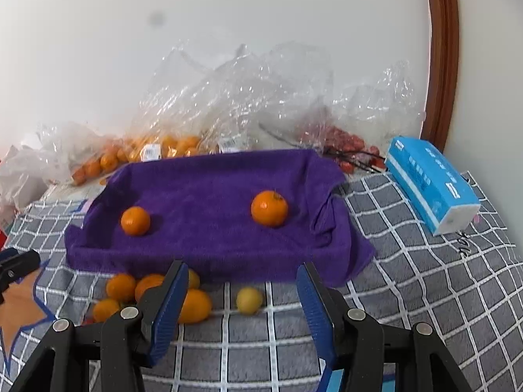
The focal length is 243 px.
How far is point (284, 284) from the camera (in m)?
0.236
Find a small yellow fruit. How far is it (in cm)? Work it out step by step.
Pixel: (249, 301)
Edges: (235, 300), (265, 300)
Size in the image = 265 - 235 = 30 px
Actual size: about 2.7 cm
Depth = focal length * actual size / size in the image = 243 * 2.7 / 30 = 21.9 cm
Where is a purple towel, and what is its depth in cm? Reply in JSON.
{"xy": [206, 189], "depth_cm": 37.2}
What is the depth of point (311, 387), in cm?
15.2
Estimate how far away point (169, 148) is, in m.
0.430
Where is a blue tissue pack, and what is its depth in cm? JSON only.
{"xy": [429, 183], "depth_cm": 24.3}
